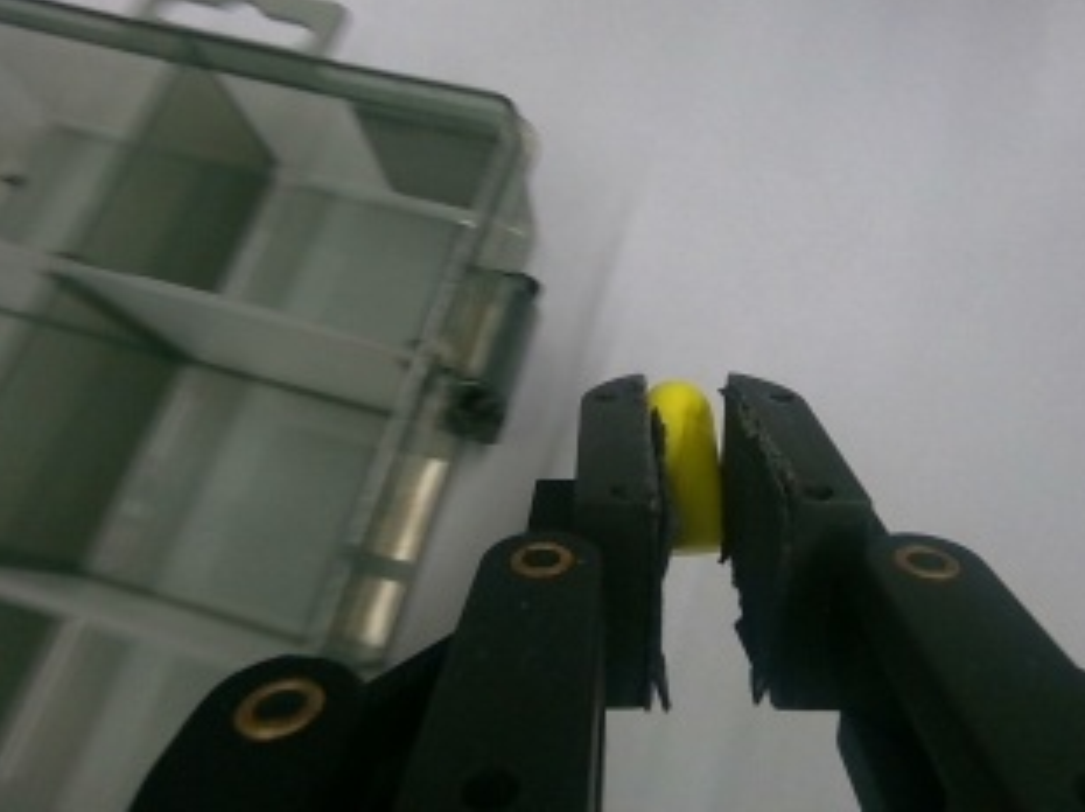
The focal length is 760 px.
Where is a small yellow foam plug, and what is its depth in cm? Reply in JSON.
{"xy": [677, 400], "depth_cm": 9.3}
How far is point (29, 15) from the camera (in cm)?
14.6
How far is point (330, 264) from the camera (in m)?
0.17
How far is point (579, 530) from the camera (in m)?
0.08
